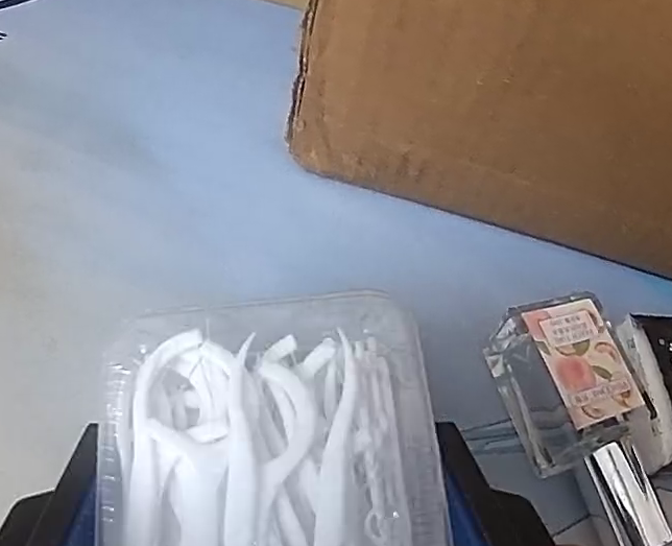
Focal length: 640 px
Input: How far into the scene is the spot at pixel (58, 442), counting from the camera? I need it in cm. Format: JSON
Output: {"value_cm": 14.1}
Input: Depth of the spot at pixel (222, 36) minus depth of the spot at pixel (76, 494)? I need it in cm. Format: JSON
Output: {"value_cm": 16.5}
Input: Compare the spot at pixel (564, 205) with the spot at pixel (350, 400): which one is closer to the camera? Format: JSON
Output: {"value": "spot at pixel (350, 400)"}
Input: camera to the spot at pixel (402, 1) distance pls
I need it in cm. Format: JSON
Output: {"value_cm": 15.3}
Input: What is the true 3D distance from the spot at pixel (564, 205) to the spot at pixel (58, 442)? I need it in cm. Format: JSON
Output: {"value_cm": 16.0}
